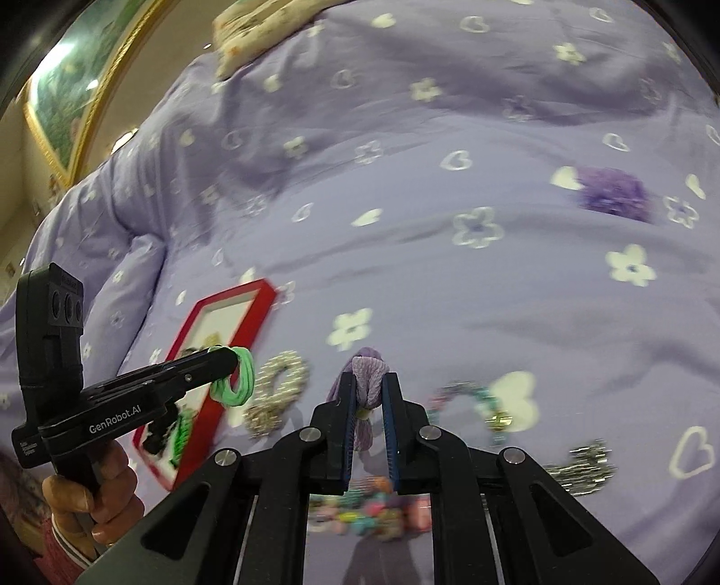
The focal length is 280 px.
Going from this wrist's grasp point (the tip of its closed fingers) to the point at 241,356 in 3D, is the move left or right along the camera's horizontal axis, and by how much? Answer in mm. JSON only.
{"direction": "left", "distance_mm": 89}

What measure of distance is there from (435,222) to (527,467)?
24.5cm

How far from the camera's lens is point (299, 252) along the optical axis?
373 millimetres

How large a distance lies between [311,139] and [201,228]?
344 millimetres

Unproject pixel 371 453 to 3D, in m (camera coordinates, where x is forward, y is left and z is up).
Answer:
(0.165, -0.003, -0.095)

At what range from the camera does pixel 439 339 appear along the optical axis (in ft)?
0.640

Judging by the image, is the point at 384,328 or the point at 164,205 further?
the point at 164,205

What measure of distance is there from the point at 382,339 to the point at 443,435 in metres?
0.148

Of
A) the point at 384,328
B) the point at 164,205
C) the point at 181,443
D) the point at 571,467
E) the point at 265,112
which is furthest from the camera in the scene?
the point at 164,205

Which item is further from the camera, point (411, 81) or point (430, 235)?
point (411, 81)

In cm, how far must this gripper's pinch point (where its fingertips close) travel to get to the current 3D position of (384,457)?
6.7

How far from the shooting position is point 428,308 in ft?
0.707

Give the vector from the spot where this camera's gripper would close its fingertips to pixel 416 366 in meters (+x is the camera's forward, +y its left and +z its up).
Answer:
(0.062, -0.034, -0.004)

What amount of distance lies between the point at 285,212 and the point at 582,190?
439 mm

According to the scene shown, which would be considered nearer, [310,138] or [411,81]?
[411,81]

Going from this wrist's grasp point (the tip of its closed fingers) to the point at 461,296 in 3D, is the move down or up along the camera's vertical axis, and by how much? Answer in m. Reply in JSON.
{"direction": "up", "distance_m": 0.046}

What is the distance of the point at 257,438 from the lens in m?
0.215

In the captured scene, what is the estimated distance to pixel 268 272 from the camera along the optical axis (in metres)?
0.403

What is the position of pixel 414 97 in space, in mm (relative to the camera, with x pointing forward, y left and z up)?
(334, -75, 328)

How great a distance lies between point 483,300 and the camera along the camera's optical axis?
193mm

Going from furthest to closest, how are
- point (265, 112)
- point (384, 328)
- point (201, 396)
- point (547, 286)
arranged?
point (265, 112)
point (201, 396)
point (384, 328)
point (547, 286)

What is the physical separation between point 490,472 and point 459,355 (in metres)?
0.124

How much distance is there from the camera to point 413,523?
11.8 centimetres

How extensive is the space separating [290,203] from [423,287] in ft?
1.083

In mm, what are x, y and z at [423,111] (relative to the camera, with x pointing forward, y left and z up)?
(341, -88, 303)

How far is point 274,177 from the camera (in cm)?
46.3

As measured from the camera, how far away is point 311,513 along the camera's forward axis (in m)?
0.144
